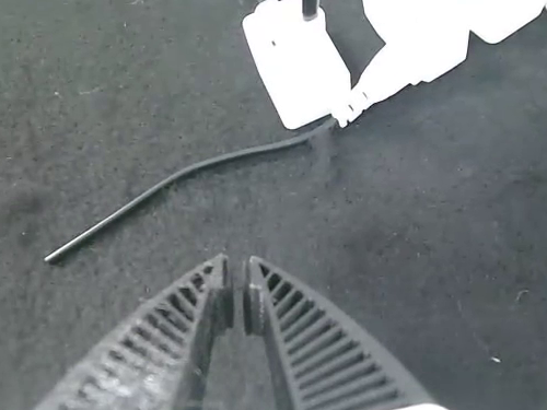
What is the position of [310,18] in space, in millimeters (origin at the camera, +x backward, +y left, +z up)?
(-149, -11, 56)

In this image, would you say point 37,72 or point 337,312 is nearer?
point 337,312

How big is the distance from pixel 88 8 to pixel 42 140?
0.07 m

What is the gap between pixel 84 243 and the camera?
0.20 meters

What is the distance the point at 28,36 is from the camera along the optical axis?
246 mm

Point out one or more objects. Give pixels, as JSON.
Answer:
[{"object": "loose black wire", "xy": [181, 172]}]

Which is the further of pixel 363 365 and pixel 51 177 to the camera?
pixel 51 177

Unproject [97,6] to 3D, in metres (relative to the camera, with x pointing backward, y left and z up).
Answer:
(-0.247, 0.086, 0.098)

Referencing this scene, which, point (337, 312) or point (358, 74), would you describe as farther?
point (358, 74)

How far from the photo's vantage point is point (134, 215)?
7.79 inches

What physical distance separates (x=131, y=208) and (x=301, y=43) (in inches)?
3.63

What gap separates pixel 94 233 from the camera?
198mm

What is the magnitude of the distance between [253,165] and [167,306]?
3.89 inches

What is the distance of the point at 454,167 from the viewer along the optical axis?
0.605 ft

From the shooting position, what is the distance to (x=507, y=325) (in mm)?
162

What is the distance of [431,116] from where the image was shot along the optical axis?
19.4 centimetres

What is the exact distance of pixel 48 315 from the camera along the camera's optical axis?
18.8cm

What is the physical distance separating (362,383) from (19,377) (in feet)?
0.47
